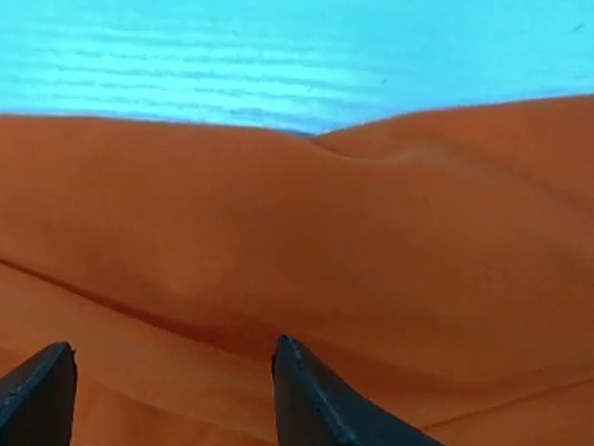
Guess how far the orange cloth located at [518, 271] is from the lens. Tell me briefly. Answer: I'd estimate 0.175 m.
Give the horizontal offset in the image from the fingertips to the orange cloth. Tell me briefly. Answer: 0.089 m right, approximately.
